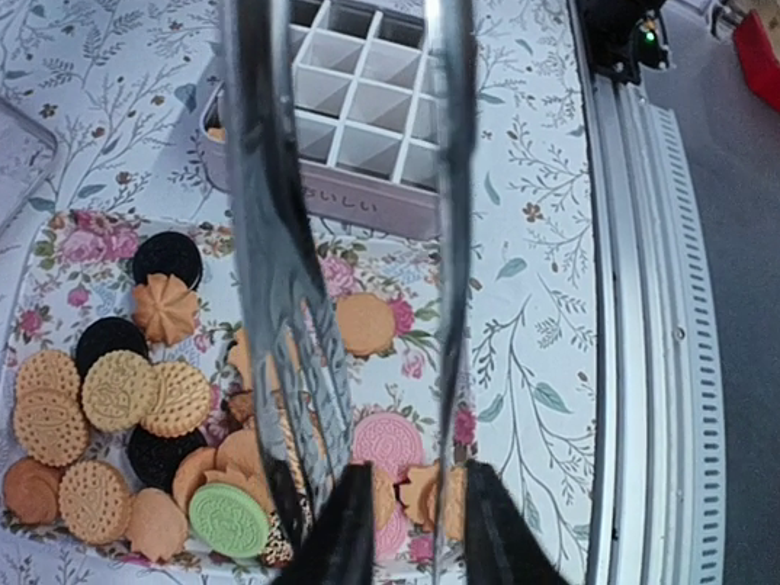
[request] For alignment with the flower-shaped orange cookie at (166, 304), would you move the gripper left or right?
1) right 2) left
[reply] 2
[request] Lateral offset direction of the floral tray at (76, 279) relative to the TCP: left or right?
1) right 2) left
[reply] 2
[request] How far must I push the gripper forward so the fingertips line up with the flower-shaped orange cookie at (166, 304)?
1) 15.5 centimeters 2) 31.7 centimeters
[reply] 1
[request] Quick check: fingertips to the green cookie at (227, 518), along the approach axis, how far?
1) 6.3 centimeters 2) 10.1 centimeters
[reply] 1
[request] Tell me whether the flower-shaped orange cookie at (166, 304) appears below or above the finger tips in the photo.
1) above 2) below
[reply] 1
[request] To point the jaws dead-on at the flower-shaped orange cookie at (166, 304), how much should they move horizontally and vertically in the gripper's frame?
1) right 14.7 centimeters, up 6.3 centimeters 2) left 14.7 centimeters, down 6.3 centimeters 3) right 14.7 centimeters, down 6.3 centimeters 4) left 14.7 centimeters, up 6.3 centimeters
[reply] 2
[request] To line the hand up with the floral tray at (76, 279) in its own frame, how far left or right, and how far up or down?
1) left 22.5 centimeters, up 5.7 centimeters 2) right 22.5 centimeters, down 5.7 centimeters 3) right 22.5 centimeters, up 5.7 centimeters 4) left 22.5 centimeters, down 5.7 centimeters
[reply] 4
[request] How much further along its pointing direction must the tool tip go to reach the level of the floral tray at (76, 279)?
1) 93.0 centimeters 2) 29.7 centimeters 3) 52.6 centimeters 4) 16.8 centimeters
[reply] 4
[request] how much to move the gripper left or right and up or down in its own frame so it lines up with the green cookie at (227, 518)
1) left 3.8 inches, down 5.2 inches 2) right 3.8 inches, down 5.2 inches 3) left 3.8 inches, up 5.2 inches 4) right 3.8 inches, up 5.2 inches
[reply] 1
